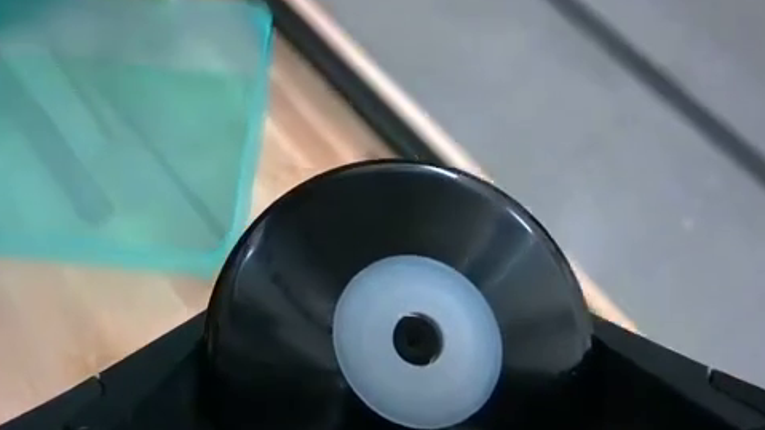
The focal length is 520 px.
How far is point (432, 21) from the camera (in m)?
1.522
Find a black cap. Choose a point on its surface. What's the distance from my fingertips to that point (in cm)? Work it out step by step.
Where the fingertips would meet: at (402, 337), depth ≈ 10.9 cm
Black cap: at (400, 339), depth ≈ 8.4 cm
Forward = object depth - fingertip depth = 8.4 - 10.9 = -2.5 cm
Right of the fingertips ≈ -0.3 cm
Down from the fingertips ≈ -0.4 cm
Total distance = √(forward² + right² + down²) = √((-2.5)² + (-0.3)² + (-0.4)²) = 2.5 cm
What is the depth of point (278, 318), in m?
0.085
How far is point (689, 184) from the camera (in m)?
1.370
